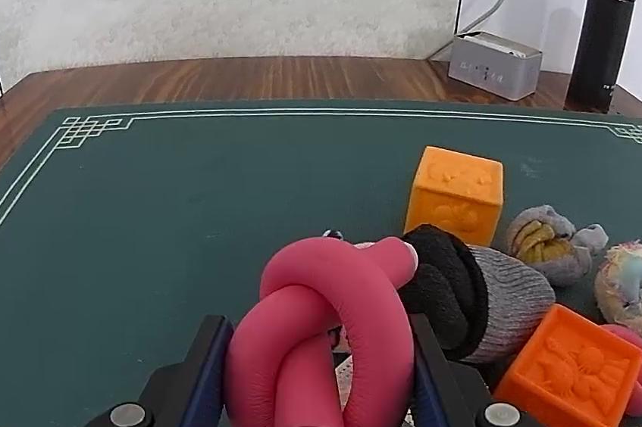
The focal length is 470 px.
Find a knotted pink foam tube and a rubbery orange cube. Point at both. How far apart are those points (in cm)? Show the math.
Knotted pink foam tube: pixel (280, 388), depth: about 9.8 cm
Rubbery orange cube: pixel (458, 189), depth: about 26.7 cm
Gap across the image: about 10.4 cm
Depth gap = 26.7 - 9.8 = 16.9 cm
Distance = sqrt(gap across the image^2 + depth gap^2) = sqrt(10.4^2 + 16.9^2) = 19.8 cm
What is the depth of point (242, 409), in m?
0.10
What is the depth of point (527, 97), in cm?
56.3
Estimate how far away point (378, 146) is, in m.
0.42
